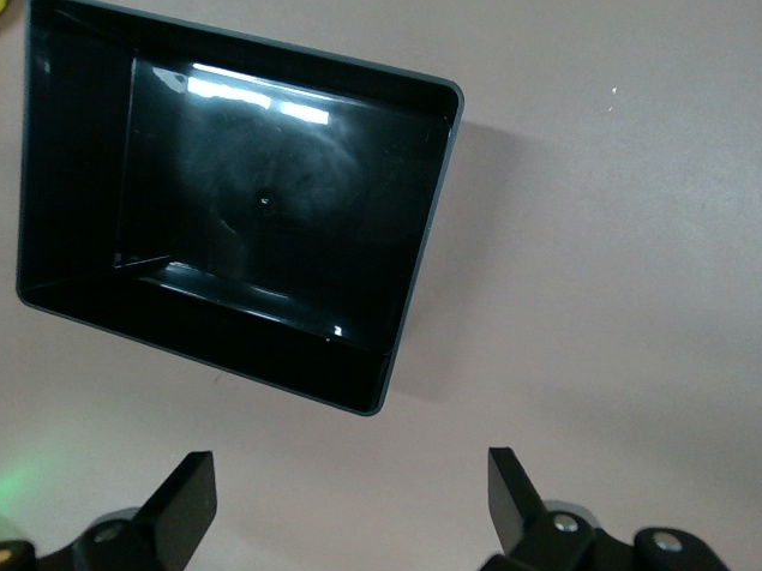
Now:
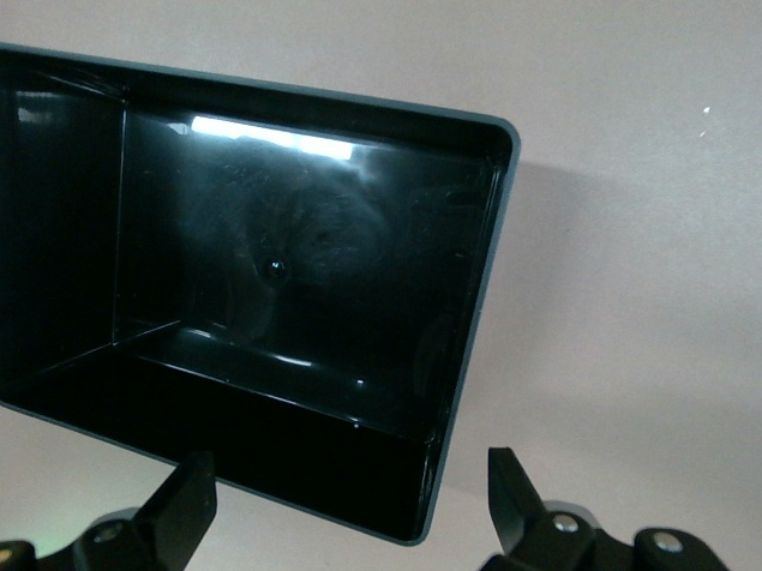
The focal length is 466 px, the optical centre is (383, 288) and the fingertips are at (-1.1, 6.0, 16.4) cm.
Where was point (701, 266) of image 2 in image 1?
[605, 214]
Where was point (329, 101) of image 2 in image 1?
[317, 59]
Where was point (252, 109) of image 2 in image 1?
[250, 63]
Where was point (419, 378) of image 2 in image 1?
[380, 302]
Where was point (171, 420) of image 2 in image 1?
[171, 324]
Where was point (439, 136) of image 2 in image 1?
[406, 96]
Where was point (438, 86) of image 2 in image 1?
[408, 56]
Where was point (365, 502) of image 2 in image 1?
[333, 387]
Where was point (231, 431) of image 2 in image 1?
[222, 335]
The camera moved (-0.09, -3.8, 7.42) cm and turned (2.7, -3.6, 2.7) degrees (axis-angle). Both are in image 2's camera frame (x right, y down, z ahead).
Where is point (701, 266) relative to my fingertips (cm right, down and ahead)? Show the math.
Same point in image 1: (605, 214)
Lens distortion: small
Without the rotation = (605, 214) rotated by (-2.7, 3.6, -2.7) degrees = (637, 223)
Disparity in x = 637 − 701 = -64 px
Pixels from centre = 637 − 383 = 254 px
Depth = (focal length × move right − pixels from centre × move ahead) ÷ disparity = (466 × (-0.09) − 254 × 7.42) ÷ (-64) = (-41.94 − 1884.68) ÷ (-64) = -1926.62 ÷ (-64) = 30.1 cm
Right of the camera ≈ 20.8 cm
Down from the camera ≈ -1.4 cm
From the fingertips = (right, down, depth) − fingertips = (20.8, -1.4, 30.1) − (-1.1, 6.0, 16.4) = (21.9, -7.4, 13.7) cm
Between the fingers? no
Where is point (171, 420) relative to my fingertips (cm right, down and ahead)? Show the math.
Same point in image 1: (171, 324)
Lens distortion: small
Without the rotation = (171, 324) rotated by (-2.7, 3.6, -2.7) degrees = (207, 354)
Disparity in y = 354 − 420 = -66 px
Pixels from centre = 354 − 288 = 66 px
Depth = (focal length × move down − pixels from centre × move ahead) ÷ disparity = (466 × (-3.8) − 66 × 7.42) ÷ (-66) = (-1770.8 − 489.72) ÷ (-66) = -2260.52 ÷ (-66) = 34.3 cm
Right of the camera ≈ -15.7 cm
Down from the camera ≈ 9.8 cm
From the fingertips = (right, down, depth) − fingertips = (-15.7, 9.8, 34.3) − (-1.1, 6.0, 16.4) = (-14.6, 3.8, 17.9) cm
Between the fingers? no
